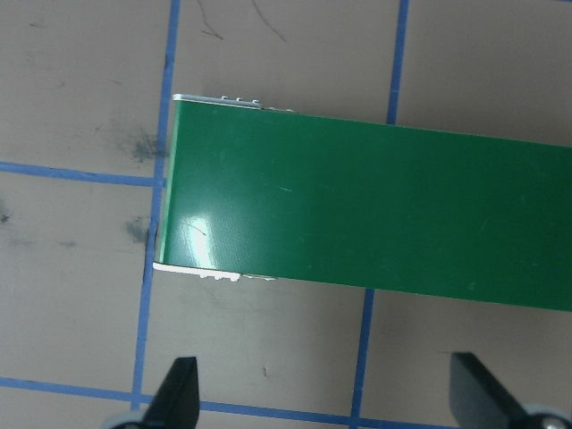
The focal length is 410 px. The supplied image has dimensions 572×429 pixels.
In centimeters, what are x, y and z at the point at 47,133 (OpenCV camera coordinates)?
(-26.4, -8.5, 44.7)

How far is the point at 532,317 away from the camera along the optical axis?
0.45 m

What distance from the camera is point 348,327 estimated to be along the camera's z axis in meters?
0.45

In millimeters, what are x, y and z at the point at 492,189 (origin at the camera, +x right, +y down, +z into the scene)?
(181, -20, 371)

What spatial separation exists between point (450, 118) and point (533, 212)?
131 mm

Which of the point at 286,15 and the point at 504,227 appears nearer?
the point at 504,227

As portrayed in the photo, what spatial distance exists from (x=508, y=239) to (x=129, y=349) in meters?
0.40

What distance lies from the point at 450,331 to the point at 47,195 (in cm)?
46.2

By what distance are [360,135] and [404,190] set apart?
6.3cm

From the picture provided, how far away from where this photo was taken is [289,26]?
1.444 ft

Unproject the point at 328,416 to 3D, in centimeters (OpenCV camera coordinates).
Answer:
(4.1, 22.4, 45.3)

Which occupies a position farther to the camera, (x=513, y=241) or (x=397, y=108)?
(x=397, y=108)

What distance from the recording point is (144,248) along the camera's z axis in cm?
44.9

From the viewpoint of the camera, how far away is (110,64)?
1.455 ft

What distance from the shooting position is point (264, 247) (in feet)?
1.23

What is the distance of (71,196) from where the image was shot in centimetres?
44.8

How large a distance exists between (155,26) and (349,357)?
414 mm

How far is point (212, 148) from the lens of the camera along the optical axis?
0.37 m

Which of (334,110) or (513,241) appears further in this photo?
(334,110)

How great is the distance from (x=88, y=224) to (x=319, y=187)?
26.1cm

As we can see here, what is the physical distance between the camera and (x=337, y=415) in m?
0.45
